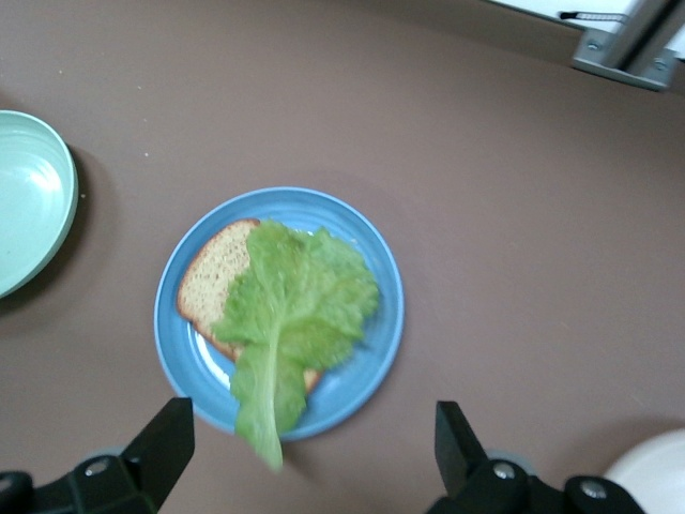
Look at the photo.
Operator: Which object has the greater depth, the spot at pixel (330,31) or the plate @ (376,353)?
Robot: the spot at pixel (330,31)
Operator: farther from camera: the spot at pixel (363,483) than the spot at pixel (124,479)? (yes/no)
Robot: yes
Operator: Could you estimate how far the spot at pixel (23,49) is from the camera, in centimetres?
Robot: 45.0 cm
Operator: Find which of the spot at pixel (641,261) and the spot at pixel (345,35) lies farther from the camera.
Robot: the spot at pixel (345,35)
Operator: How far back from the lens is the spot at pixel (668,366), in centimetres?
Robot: 30.5 cm
